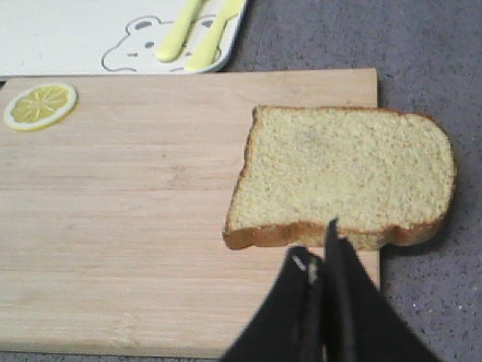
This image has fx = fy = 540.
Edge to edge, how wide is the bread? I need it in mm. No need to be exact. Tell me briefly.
139 mm, roughly.
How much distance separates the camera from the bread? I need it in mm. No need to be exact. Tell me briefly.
Around 350 mm.
